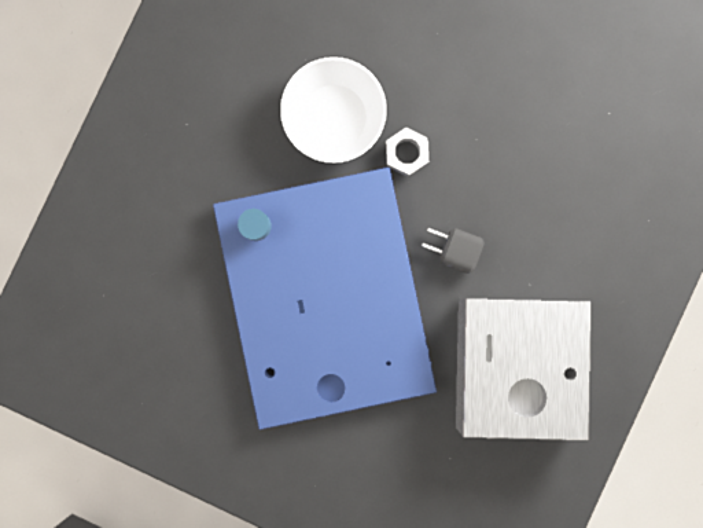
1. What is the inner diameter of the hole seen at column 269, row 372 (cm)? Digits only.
0.8
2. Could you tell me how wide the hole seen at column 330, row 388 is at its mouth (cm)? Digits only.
2.2
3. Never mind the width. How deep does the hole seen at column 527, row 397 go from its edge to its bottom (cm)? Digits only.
1.5
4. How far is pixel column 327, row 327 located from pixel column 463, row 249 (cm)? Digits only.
12.3
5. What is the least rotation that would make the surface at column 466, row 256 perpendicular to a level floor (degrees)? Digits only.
89
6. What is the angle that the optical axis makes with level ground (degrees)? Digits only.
88
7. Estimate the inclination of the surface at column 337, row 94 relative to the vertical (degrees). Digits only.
90
